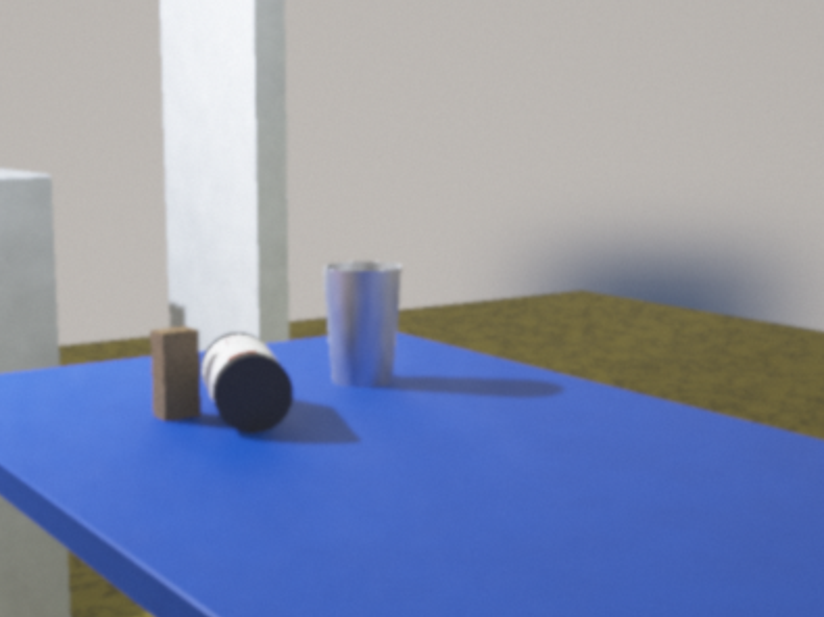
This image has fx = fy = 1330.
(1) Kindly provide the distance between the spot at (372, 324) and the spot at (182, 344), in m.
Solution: 0.209
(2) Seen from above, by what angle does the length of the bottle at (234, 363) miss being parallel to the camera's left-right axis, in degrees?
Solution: 76
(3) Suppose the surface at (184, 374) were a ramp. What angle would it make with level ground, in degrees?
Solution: 90
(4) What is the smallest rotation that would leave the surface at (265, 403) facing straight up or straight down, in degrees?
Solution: 90
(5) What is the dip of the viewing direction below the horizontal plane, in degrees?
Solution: 9
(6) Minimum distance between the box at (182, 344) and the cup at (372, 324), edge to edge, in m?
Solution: 0.168
